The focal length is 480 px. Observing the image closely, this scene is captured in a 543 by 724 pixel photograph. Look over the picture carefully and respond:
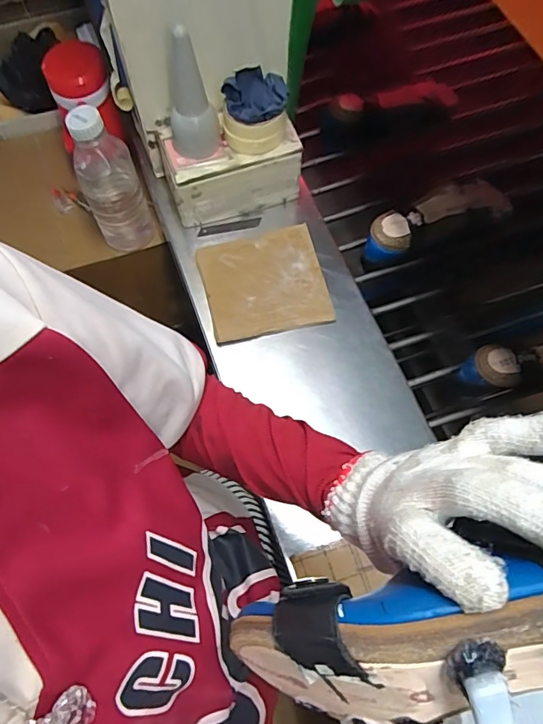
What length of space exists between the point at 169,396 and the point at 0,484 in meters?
0.16

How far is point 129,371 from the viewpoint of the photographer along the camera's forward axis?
285 millimetres

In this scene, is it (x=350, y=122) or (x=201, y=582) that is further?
(x=350, y=122)

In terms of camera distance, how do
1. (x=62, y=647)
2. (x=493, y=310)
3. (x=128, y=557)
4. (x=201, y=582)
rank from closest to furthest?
(x=62, y=647) < (x=128, y=557) < (x=201, y=582) < (x=493, y=310)

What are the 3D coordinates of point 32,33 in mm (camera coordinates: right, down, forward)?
(-521, -690, 1090)

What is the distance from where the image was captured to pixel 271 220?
2.692ft

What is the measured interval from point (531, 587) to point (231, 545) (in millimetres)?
274

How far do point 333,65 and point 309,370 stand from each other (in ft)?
2.38

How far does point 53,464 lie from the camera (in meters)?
0.21

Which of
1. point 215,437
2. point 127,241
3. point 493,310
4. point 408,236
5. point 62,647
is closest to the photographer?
point 62,647

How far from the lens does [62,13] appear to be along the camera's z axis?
110.9 cm

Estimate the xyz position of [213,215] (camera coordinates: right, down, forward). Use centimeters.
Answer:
(-9.6, -22.3, 78.7)

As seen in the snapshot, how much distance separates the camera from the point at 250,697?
0.35 m

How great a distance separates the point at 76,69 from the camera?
787mm

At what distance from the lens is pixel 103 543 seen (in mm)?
222

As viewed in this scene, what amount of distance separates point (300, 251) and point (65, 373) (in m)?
0.58

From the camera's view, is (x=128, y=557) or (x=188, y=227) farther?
(x=188, y=227)

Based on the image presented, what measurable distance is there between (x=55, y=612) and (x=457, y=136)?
1.00m

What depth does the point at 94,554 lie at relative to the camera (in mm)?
215

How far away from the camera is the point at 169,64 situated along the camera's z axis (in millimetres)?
686

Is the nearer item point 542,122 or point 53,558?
point 53,558

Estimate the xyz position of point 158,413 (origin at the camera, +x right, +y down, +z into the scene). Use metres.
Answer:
(-0.082, 0.039, 0.335)

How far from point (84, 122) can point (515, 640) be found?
760 mm
